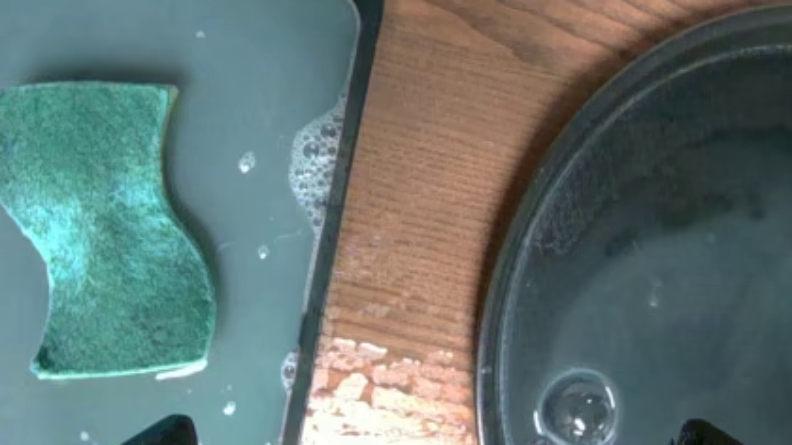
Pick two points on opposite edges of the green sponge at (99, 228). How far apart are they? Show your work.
Real size ≈ 11.1 cm
Opposite edges: (73, 84), (127, 373)
Size in the image = √((127 − 73)² + (373 − 84)²) = 294 px
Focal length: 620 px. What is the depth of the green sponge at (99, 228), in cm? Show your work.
Distance = focal length × real size / size in the image = 620 × 11.1 / 294 = 23.4 cm
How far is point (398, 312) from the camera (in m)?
0.288
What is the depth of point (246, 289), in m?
0.268
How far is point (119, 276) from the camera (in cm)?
22.9
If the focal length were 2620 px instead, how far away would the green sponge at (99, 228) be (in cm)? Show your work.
Distance = focal length × real size / size in the image = 2620 × 11.1 / 294 = 98.9 cm
